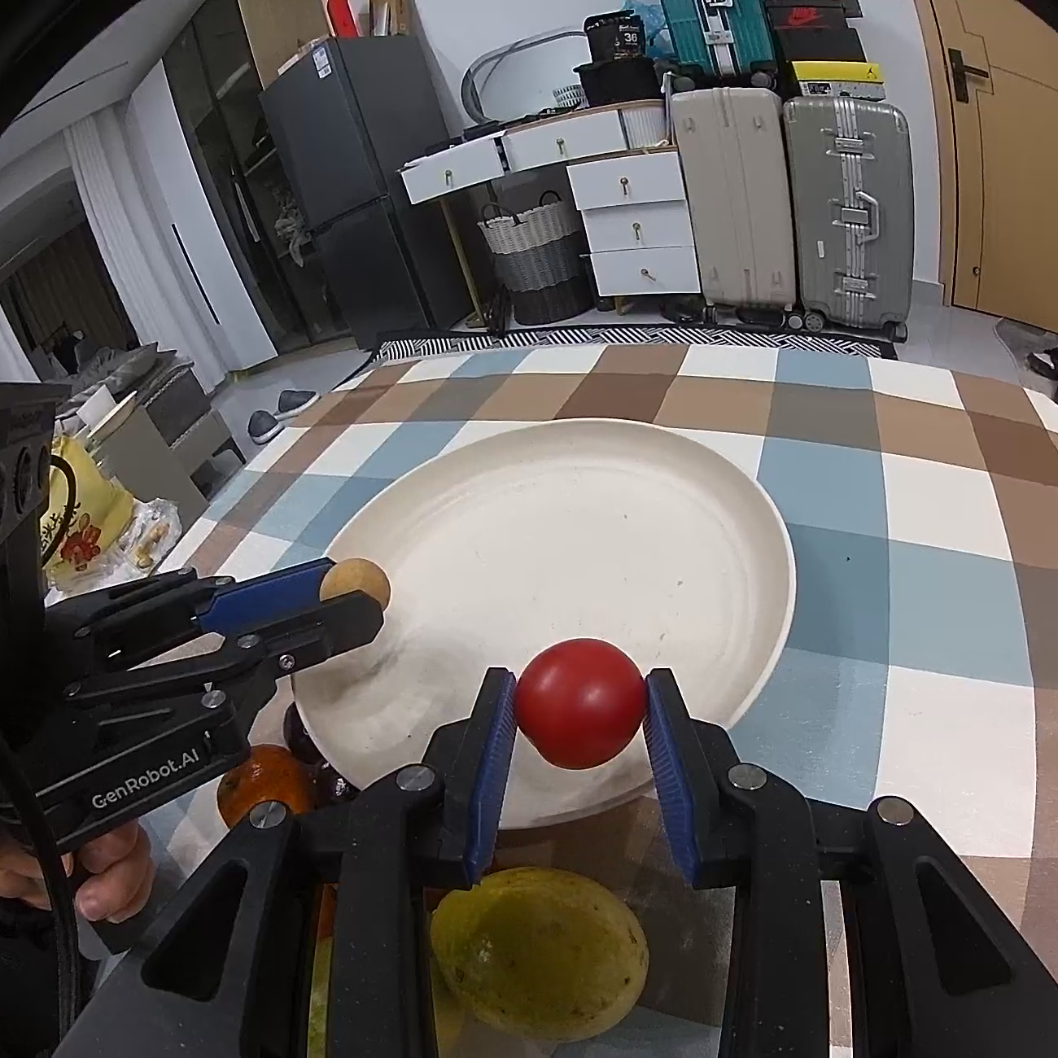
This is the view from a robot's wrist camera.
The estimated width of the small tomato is 0.03 meters.
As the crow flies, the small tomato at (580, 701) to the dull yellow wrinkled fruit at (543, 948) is 0.06 meters.
